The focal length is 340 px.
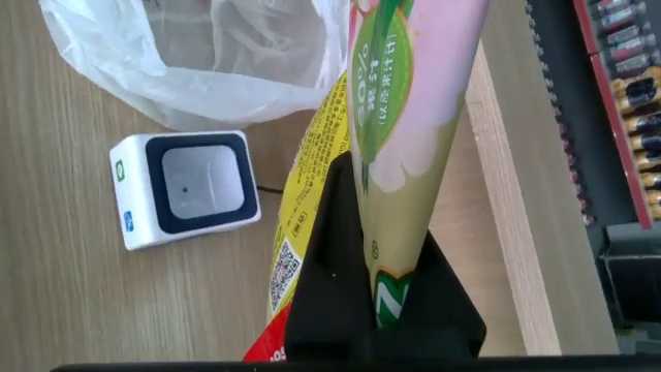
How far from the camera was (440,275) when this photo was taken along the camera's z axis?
0.08 meters

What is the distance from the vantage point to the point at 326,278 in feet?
0.25

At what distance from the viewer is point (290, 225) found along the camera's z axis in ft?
0.44

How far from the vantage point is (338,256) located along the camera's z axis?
81mm

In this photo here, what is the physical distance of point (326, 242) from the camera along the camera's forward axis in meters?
0.09

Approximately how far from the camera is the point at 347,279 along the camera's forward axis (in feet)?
0.25

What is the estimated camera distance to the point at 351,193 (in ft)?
0.32

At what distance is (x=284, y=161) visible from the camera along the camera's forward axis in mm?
441
